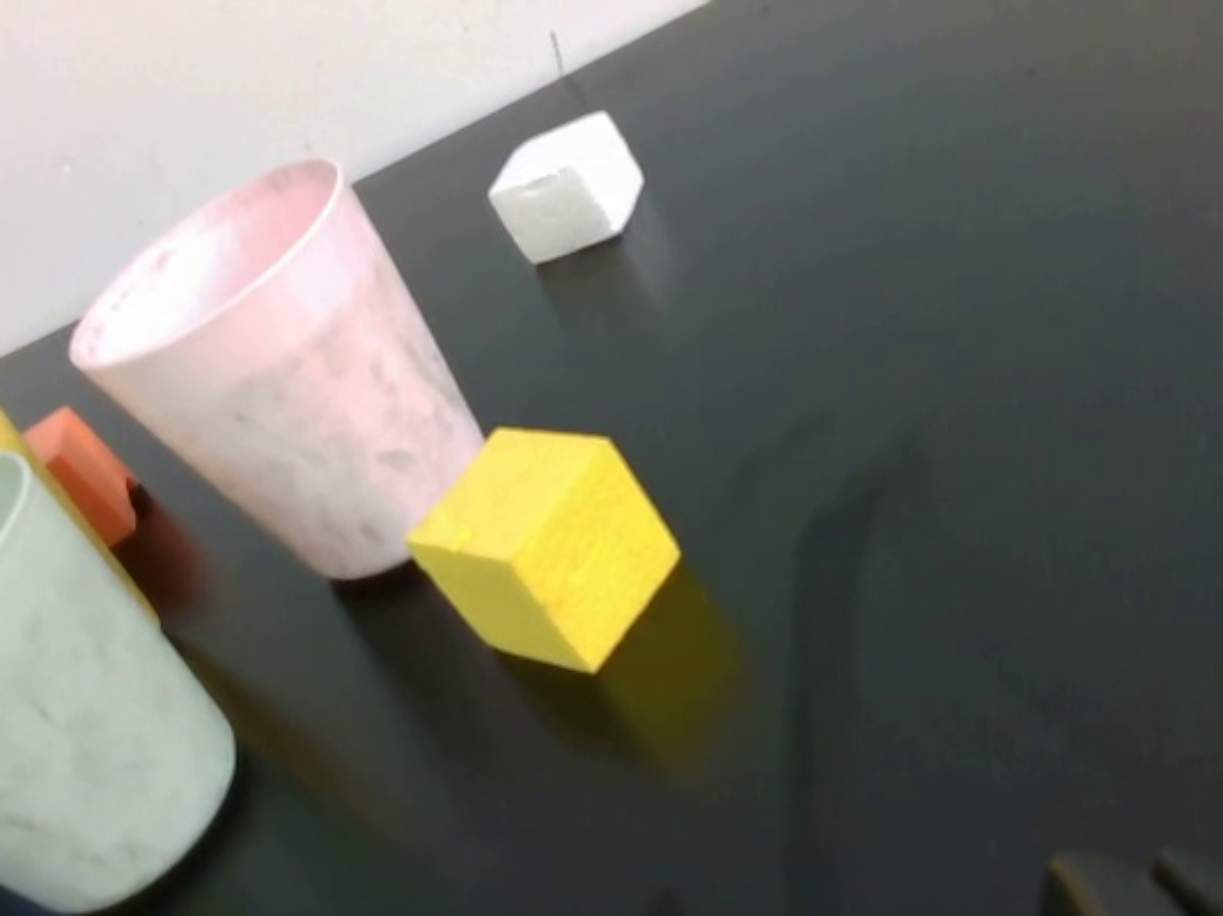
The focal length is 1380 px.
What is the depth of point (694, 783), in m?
0.26
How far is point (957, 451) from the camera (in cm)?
28.8
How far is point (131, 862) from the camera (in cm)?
30.8
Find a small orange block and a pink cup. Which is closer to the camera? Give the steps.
Small orange block: pixel (81, 467), depth ≈ 45.4 cm
Pink cup: pixel (294, 370), depth ≈ 31.8 cm
Depths: 31.8 < 45.4
Answer: pink cup
